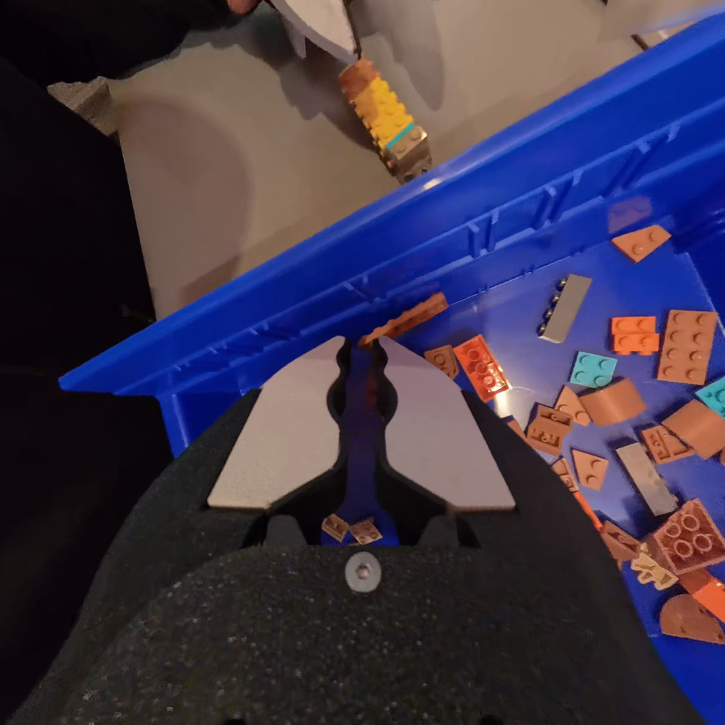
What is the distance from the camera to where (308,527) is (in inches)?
2.86

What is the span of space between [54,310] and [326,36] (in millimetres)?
208

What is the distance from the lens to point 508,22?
163mm

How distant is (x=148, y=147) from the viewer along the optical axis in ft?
0.837

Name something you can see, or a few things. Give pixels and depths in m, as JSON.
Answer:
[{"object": "build", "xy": [383, 113], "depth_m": 0.155}, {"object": "long brown plate", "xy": [407, 316], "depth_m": 0.152}, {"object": "blue bin", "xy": [352, 282], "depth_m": 0.113}]

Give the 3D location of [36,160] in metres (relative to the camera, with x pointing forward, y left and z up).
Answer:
(0.200, 0.214, 0.133)

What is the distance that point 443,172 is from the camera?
0.254ft

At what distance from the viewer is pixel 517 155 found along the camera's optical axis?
0.075 m

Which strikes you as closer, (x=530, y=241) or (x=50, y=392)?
(x=530, y=241)

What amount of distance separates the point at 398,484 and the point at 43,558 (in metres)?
0.203

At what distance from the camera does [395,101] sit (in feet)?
0.498

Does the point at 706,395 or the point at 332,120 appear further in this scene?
the point at 332,120

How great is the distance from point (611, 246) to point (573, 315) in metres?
0.038

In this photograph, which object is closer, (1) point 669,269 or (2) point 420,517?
(2) point 420,517

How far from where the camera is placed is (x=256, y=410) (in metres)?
0.087

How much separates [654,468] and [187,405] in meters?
0.241

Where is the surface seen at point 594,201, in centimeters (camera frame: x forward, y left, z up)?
(10.7, -8.1, 5.7)

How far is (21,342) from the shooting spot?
0.165 metres
